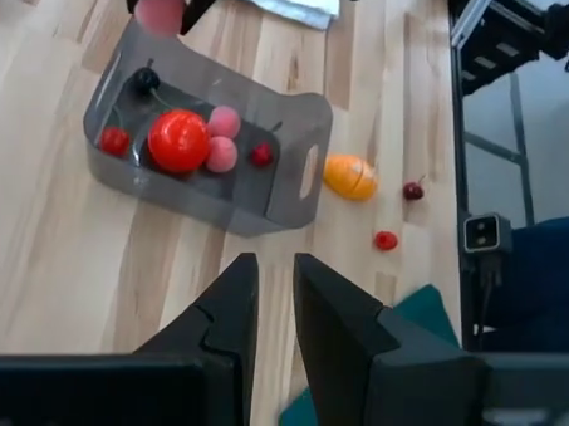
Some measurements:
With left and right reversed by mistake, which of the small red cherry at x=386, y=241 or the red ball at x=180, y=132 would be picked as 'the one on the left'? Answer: The small red cherry.
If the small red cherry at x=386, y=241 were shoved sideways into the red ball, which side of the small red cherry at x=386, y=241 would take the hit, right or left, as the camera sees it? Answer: Left.
